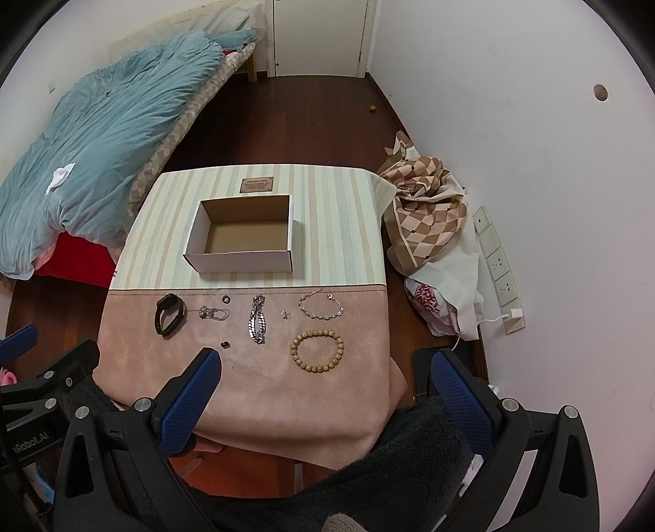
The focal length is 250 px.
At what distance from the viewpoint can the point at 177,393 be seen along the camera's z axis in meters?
0.073

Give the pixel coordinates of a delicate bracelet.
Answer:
(321, 309)

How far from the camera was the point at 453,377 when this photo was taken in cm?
8.7

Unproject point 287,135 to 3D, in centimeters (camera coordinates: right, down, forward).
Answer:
(-22.9, -85.8, 133.0)

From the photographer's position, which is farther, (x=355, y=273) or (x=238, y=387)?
(x=355, y=273)

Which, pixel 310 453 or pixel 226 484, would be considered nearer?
pixel 310 453

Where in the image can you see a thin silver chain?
(213, 314)

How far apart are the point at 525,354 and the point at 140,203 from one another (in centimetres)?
121.5

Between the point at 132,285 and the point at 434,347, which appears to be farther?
the point at 434,347

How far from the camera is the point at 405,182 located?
84.3 centimetres

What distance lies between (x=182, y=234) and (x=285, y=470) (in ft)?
2.416

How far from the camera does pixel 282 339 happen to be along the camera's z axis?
39.0 cm

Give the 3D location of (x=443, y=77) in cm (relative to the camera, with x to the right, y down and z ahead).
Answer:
(53.3, -91.0, 77.6)

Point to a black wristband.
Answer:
(168, 314)

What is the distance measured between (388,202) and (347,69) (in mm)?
2131

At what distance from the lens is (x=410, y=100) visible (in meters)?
1.167

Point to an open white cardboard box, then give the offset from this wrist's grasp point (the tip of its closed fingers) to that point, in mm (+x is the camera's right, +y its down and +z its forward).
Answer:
(239, 262), offset (-143, -63, 270)

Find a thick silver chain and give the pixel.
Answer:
(257, 319)

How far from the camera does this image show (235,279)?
0.430 meters

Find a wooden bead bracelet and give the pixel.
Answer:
(317, 351)

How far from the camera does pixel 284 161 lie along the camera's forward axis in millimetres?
1221

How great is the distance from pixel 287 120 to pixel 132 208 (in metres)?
1.253

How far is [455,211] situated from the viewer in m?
0.757
